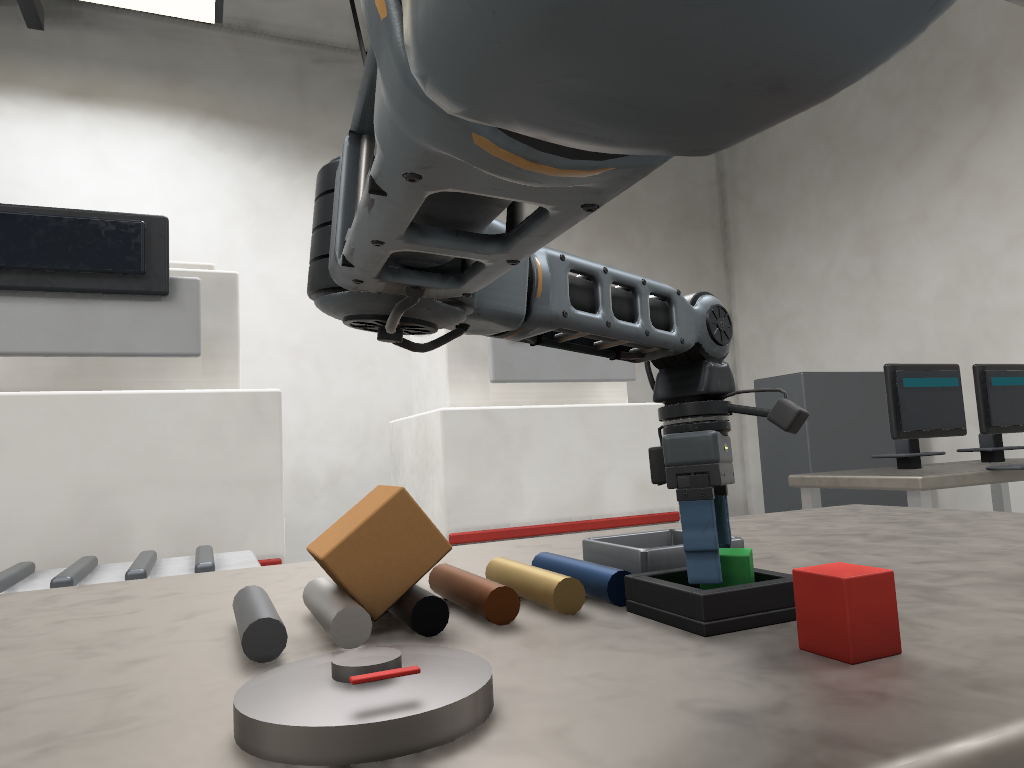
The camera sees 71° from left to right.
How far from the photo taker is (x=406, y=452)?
3744 millimetres

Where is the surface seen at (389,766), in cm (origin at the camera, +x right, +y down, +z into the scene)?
(-6.4, 19.9, 37.3)

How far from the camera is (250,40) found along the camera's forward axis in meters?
5.34

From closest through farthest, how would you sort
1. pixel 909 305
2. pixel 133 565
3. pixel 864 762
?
pixel 864 762
pixel 133 565
pixel 909 305

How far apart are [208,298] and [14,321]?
0.69 meters

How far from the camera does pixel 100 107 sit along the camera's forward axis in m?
4.89

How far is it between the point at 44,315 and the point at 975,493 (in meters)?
5.23

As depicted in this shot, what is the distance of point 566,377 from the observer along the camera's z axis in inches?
134.59

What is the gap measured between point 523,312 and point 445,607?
0.965ft

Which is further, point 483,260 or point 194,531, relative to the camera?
point 194,531

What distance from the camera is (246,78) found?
529.5 centimetres

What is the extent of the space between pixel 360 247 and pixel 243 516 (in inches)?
99.36

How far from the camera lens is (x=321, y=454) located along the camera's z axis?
5.21 m

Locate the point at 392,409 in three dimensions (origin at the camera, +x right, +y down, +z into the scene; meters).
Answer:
(-0.907, 0.193, 5.455)

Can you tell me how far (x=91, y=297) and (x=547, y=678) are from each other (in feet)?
8.07

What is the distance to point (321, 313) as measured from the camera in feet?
17.46

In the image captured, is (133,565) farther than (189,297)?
No

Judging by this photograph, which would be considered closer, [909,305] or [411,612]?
[411,612]

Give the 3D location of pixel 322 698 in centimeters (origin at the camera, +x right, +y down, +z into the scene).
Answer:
(-11.0, 18.3, 41.8)

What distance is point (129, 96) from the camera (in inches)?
195.55

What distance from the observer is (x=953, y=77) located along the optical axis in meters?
4.82

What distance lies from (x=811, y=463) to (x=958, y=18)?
10.308 ft

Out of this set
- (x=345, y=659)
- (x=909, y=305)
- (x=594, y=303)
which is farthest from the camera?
(x=909, y=305)
